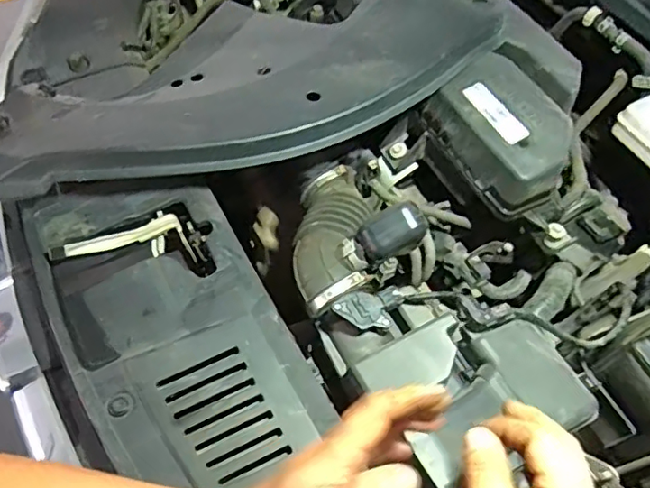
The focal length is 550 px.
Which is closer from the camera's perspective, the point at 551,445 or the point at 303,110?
the point at 551,445

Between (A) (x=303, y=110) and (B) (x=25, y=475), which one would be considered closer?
(B) (x=25, y=475)

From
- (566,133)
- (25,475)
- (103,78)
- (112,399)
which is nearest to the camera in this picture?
(25,475)

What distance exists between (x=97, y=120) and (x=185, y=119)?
105mm

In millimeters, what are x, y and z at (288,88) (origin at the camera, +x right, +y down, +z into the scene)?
(-47, -189, 689)

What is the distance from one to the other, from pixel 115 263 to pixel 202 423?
244mm

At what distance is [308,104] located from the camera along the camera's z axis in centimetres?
67.1

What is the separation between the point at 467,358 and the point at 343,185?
26.9 cm

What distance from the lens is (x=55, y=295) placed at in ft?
1.943

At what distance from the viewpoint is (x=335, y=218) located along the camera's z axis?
650 millimetres

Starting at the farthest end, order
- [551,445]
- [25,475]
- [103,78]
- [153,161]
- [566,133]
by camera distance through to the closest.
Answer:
[103,78] → [566,133] → [153,161] → [551,445] → [25,475]

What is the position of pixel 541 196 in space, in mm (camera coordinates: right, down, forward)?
(263, -57, 717)

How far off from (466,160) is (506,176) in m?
0.060

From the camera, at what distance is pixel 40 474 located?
0.314 metres

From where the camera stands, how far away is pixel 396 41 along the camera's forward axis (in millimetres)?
731

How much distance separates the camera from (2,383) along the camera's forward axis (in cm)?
56.8

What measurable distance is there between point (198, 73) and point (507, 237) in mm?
455

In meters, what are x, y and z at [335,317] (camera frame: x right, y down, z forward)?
(0.011, 0.080, 0.598)

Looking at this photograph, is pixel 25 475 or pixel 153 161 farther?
pixel 153 161

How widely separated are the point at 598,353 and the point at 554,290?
95mm

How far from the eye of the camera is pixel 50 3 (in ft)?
2.684

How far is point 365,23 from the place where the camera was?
0.761 m

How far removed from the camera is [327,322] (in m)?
0.600
